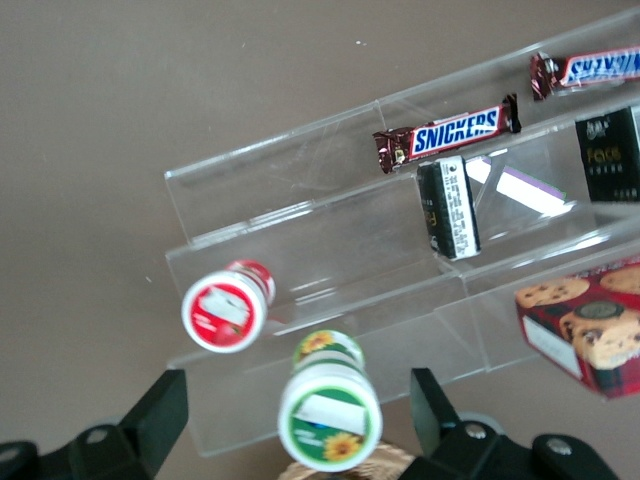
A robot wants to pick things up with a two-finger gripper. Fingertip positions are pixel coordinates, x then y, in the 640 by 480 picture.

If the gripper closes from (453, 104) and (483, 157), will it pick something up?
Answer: Yes

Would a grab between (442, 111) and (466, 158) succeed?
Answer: Yes

